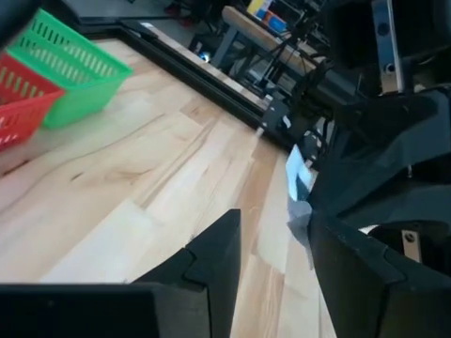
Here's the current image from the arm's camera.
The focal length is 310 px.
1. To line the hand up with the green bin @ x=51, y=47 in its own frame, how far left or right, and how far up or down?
left: 24.4 centimetres, then up: 7.2 centimetres
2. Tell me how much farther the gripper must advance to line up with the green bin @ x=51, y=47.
28.4 centimetres
